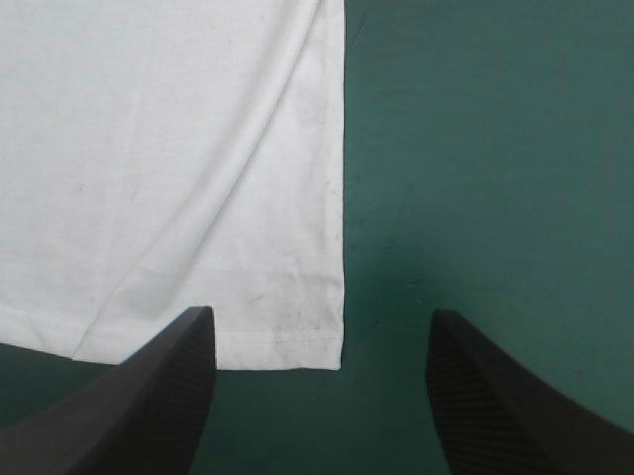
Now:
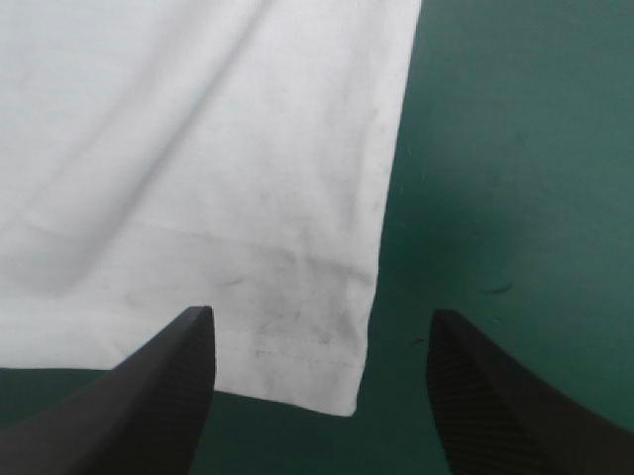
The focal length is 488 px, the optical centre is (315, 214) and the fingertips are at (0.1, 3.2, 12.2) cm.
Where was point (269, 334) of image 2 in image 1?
[283, 329]
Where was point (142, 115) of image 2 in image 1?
[200, 202]
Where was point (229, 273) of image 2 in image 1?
[256, 293]
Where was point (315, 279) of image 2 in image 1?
[307, 288]
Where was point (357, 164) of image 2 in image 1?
[322, 214]
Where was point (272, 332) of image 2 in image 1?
[285, 327]
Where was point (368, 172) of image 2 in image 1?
[329, 218]
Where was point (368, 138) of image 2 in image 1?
[326, 198]
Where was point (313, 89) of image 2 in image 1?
[293, 176]
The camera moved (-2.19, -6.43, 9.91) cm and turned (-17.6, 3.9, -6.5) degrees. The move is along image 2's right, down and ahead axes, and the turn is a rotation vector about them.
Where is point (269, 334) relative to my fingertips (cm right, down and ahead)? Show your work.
In image 1: (283, 329)
Lens distortion: small
Corrected for the turn = (283, 329) rotated by (17.6, -3.9, 6.5) degrees = (246, 171)
Disparity in y = 171 - 334 = -163 px
Pixels from centre = 171 - 214 = -43 px
Depth = (focal length * move down - pixels from centre * move ahead) / disparity = (488 * (-6.43) - (-43) * 9.91) / (-163) = (-3137.84 - (-426.13)) / (-163) = -2711.71 / (-163) = 16.6 cm
Right of the camera = (x - centre x) * depth / focal length = (269 - 315) * 16.6 / 488 = -1.6 cm
Down from the camera = (y - centre y) * depth / focal length = (334 - 214) * 16.6 / 488 = 4.1 cm
From the fingertips = (right, down, depth) - fingertips = (-1.6, 4.1, 16.6) - (0.1, 3.2, 12.2) = (-1.7, 0.9, 4.4) cm
Would closing now pinch that exact spot? no
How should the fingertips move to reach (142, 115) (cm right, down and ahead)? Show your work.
In image 1: (200, 202)
Lens distortion: small
Corrected for the turn = (200, 202) rotated by (17.6, -3.9, 6.5) degrees = (167, 28)
Disparity in y = 28 - 115 = -87 px
Pixels from centre = 28 - 214 = -186 px
Depth = (focal length * move down - pixels from centre * move ahead) / disparity = (488 * (-6.43) - (-186) * 9.91) / (-87) = (-3137.84 - (-1843.26)) / (-87) = -1294.58 / (-87) = 14.9 cm
Right of the camera = (x - centre x) * depth / focal length = (142 - 315) * 14.9 / 488 = -5.3 cm
Down from the camera = (y - centre y) * depth / focal length = (115 - 214) * 14.9 / 488 = -3.0 cm
From the fingertips = (right, down, depth) - fingertips = (-5.3, -3.0, 14.9) - (0.1, 3.2, 12.2) = (-5.4, -6.2, 2.7) cm
Would closing now pinch that exact spot? no
